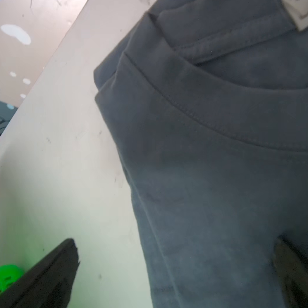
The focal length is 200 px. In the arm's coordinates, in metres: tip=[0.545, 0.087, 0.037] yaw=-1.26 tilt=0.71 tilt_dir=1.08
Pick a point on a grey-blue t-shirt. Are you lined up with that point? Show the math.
Grey-blue t-shirt: pixel (289, 176)
Where the gripper would land, going straight down: (195, 231)
Offset right in the image ≈ 0.047 m
Offset up in the image ≈ 0.034 m
Image right, in the arm's axes = (cos(yaw), sin(yaw)) = (cos(-1.26), sin(-1.26)) = (0.306, -0.952)
Image up, in the arm's axes = (-sin(yaw), cos(yaw)) = (0.952, 0.306)
Move = offset right × image right + offset up × image up = 0.047 × (0.306, -0.952) + 0.034 × (0.952, 0.306) = (0.047, -0.034) m
Goal = tip + move = (0.545, 0.087) + (0.047, -0.034) = (0.592, 0.053) m
Length of the move = √(0.047² + (-0.034)²) = 0.058 m
Lined up (within 0.02 m)? 0.058 ≥ 0.02, so no
